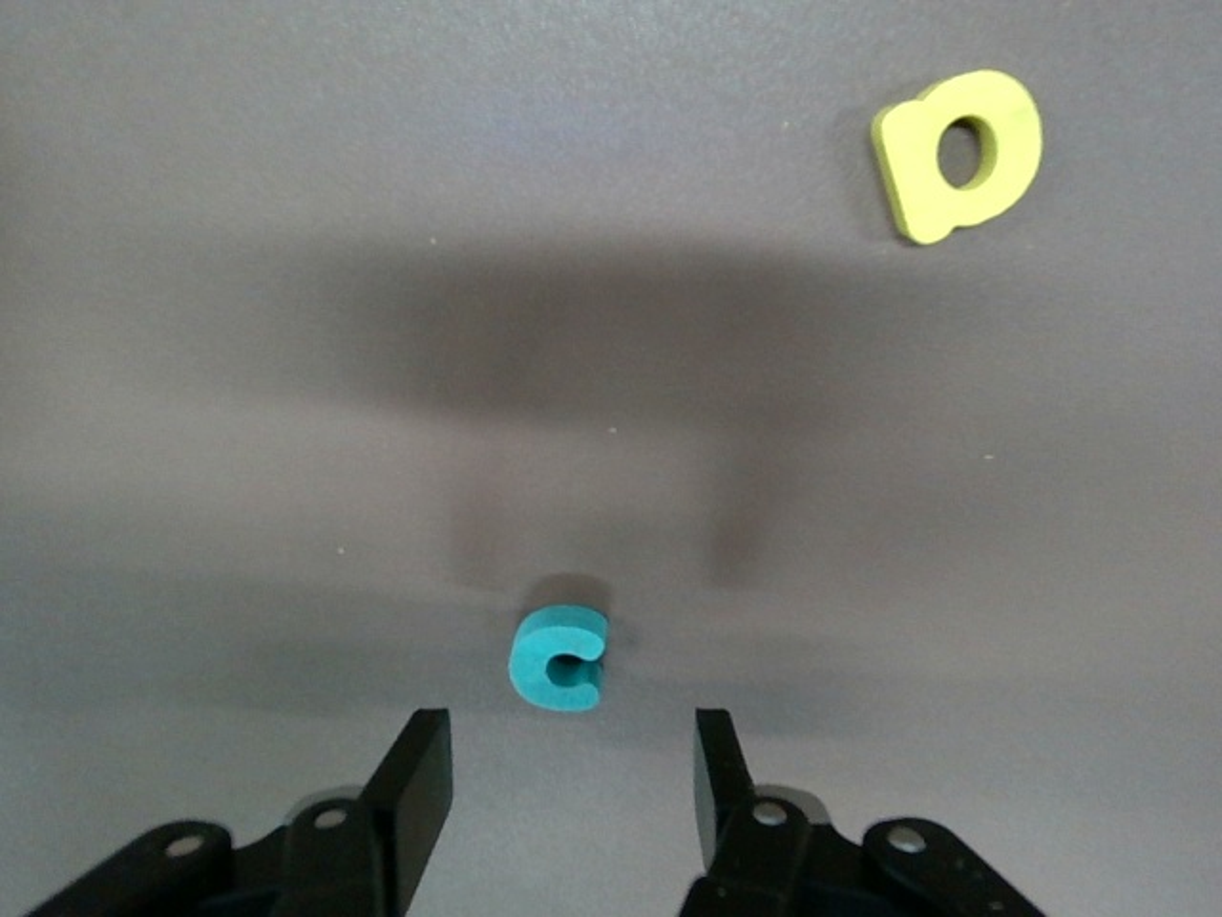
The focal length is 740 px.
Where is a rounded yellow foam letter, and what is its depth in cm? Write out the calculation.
Location: (990, 100)
Edges: (934, 86), (989, 219)
Size in the image = √((989 − 934)² + (219 − 86)²) = 144 px
Physical size ≈ 2.4 cm
Distance from the camera = focal length × physical size / size in the image = 740 × 2.4 / 144 = 12.3 cm
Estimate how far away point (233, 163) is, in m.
0.130
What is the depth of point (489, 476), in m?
0.155
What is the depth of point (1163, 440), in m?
0.151
